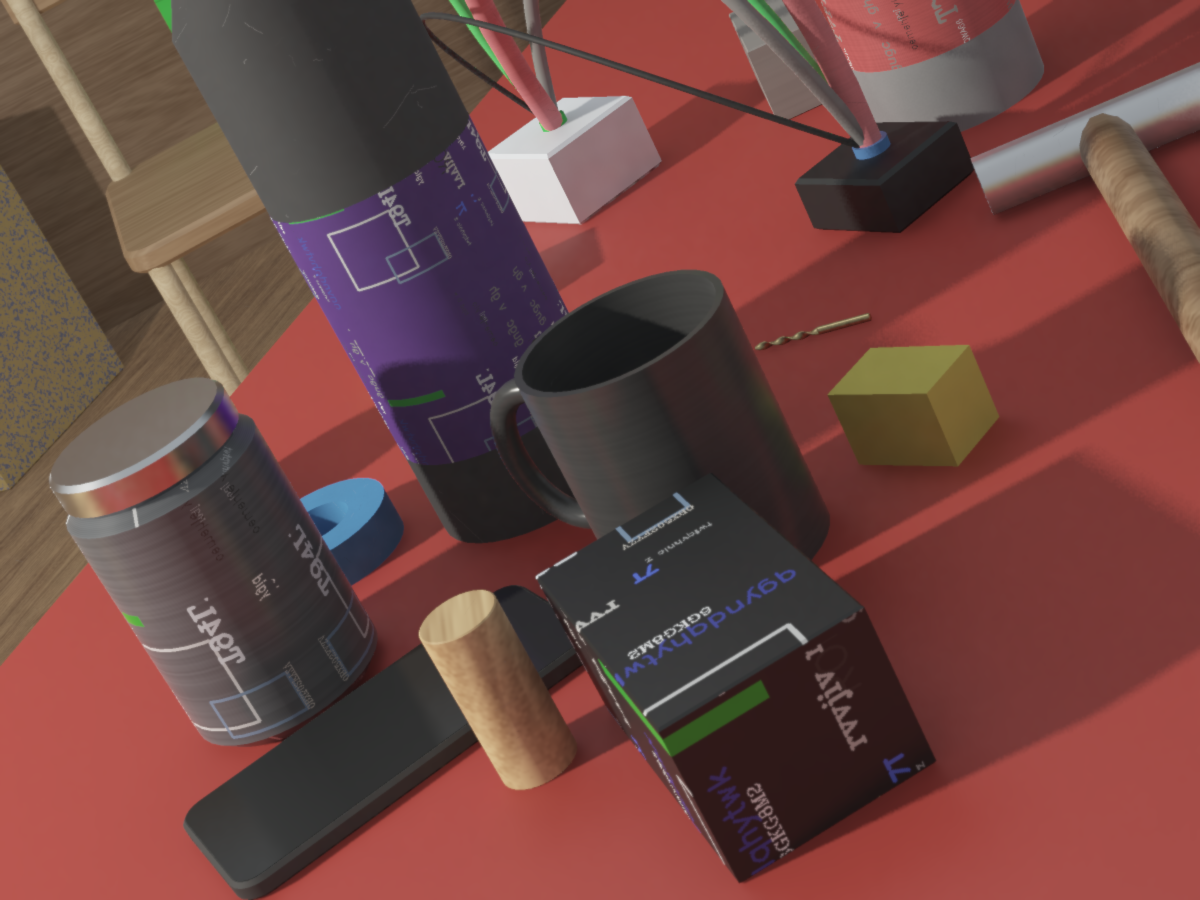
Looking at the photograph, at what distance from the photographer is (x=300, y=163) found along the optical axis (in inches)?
32.15

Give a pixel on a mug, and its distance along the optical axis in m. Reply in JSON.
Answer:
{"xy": [655, 411], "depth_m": 0.730}

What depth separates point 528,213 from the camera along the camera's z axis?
1.201 m

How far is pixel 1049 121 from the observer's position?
1.012 metres

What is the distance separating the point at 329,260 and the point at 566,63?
64.2 cm

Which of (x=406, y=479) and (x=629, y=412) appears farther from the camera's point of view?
(x=406, y=479)

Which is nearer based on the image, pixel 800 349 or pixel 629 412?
pixel 629 412

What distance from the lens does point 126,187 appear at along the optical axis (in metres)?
2.818

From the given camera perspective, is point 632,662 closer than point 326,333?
Yes

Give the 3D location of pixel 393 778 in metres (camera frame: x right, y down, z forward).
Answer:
(-0.071, 0.113, 0.753)

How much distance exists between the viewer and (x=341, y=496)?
0.951 metres

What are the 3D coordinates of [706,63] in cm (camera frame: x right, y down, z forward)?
(6.4, -23.3, 131.5)

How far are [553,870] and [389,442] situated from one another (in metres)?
0.384

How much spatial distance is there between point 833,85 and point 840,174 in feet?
0.134

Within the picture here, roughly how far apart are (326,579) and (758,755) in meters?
0.254

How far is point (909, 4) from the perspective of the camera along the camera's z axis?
102.0cm

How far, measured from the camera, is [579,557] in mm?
716

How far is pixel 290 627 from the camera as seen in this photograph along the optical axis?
81.0cm
